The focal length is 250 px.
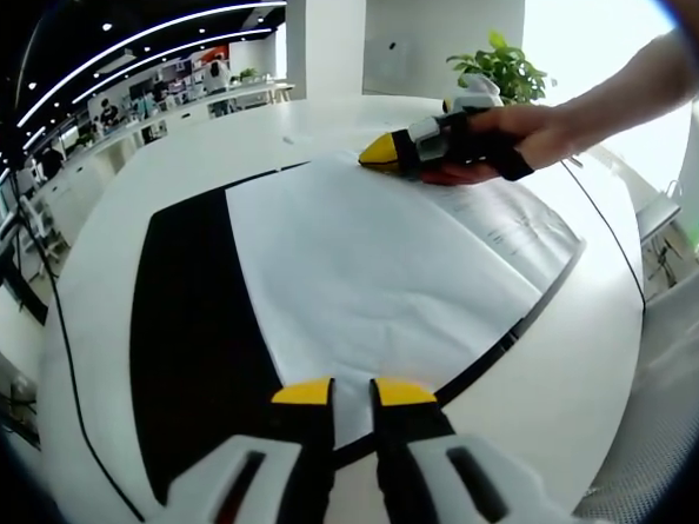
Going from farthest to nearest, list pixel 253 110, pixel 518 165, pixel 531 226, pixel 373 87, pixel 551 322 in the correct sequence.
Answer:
pixel 373 87 → pixel 253 110 → pixel 531 226 → pixel 518 165 → pixel 551 322

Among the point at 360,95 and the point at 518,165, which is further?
the point at 360,95

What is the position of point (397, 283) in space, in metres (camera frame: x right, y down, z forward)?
(0.033, 0.014, 0.168)

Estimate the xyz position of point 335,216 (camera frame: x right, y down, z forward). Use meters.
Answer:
(-0.012, -0.042, 0.225)

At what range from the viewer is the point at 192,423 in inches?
3.80

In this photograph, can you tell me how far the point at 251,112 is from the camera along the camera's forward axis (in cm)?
70.7

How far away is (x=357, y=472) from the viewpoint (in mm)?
88

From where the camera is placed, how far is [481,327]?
14.1 cm

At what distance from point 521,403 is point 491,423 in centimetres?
2.6

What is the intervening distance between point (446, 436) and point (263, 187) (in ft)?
0.95

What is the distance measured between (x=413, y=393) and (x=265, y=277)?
0.13 m

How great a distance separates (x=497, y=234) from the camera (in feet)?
0.66

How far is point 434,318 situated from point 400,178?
0.18 meters

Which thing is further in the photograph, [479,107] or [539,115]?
[479,107]

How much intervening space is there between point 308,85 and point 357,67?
0.65 metres

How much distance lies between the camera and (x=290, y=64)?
85.87 inches

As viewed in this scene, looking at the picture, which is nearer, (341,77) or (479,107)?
(479,107)

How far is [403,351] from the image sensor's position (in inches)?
5.25

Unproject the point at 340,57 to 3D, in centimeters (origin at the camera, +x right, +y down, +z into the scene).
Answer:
(-10.8, -229.9, 208.3)

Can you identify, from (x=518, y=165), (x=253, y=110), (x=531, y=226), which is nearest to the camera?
(x=518, y=165)

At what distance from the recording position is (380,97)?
0.93 meters

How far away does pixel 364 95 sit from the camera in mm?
934

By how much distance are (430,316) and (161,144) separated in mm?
873
